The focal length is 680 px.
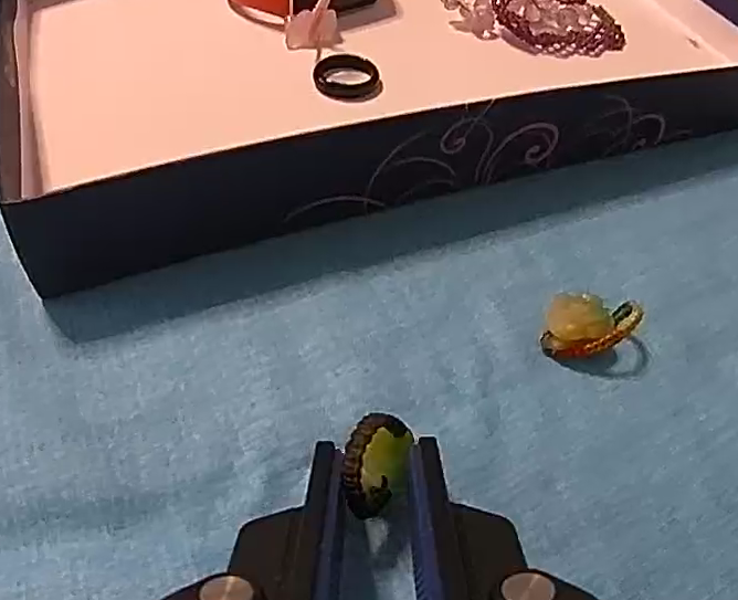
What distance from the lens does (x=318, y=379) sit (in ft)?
0.491

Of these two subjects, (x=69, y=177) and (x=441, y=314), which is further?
(x=69, y=177)

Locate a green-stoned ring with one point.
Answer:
(383, 466)

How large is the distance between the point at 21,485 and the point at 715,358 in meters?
0.169

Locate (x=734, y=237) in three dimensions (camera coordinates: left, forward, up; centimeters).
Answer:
(-11.5, 19.3, 2.0)

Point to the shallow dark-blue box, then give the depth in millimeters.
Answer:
[166,229], 158 millimeters

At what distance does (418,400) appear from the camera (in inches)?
5.83

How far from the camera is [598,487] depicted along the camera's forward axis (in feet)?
0.450

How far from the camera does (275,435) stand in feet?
0.458

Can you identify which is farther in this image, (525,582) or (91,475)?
(91,475)

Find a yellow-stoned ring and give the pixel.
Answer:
(591, 325)

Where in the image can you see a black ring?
[348,80]

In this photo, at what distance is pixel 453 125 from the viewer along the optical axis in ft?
0.560

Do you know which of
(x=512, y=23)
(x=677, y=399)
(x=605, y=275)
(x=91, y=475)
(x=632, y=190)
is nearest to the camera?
(x=91, y=475)

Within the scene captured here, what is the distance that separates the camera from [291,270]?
170 millimetres

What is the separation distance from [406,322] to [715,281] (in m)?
0.094

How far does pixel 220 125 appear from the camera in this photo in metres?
0.205

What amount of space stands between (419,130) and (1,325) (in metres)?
0.115

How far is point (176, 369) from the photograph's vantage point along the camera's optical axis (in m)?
0.148

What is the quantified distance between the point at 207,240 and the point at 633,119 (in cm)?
13.6

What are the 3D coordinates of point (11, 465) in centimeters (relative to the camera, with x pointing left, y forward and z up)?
(7.6, 12.8, -3.5)
